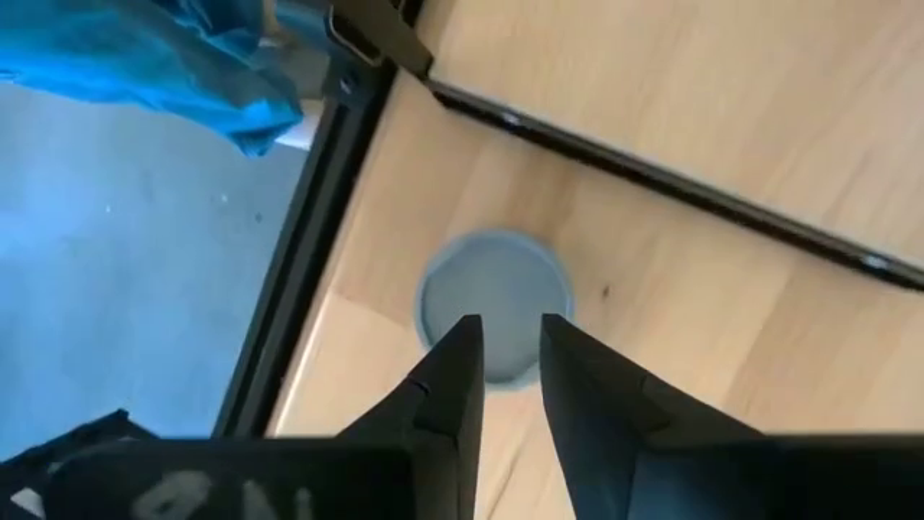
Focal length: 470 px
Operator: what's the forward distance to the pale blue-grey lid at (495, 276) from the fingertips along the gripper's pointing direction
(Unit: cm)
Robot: 7.4 centimeters
